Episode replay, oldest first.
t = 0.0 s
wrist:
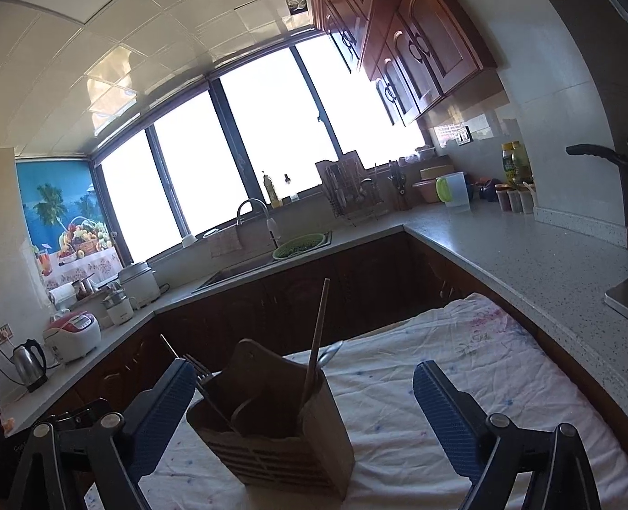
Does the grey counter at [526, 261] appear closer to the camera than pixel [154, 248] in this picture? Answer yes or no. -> Yes.
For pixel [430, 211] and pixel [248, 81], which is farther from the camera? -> Pixel [248, 81].
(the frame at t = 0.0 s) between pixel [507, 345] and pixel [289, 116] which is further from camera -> Pixel [289, 116].
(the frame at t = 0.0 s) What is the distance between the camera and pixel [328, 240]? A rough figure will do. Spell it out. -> One hundred forty-five centimetres.
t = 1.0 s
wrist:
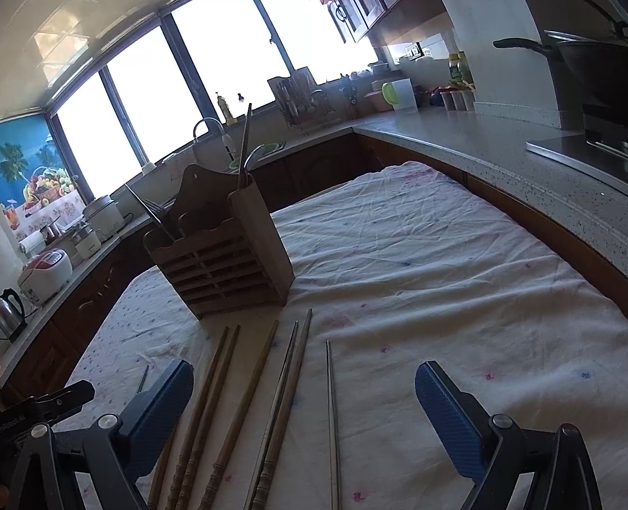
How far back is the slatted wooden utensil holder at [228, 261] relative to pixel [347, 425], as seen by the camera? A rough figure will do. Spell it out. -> Thirteen centimetres.
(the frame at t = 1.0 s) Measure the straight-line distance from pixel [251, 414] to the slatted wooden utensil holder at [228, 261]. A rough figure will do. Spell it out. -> Sixteen centimetres.
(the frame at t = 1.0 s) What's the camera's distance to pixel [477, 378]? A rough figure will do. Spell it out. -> Sixteen centimetres.
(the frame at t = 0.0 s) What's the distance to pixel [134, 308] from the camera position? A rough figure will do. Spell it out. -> One hundred fifty-seven centimetres.
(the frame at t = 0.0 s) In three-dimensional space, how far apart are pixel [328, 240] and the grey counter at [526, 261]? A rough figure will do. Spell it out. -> One hundred five centimetres.
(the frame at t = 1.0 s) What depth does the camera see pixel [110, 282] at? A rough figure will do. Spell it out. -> One hundred twenty-two centimetres.
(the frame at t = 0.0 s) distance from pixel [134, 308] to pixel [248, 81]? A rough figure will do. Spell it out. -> One hundred eighty-three centimetres.
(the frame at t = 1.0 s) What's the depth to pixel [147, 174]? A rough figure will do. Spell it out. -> One hundred seventy-nine centimetres.
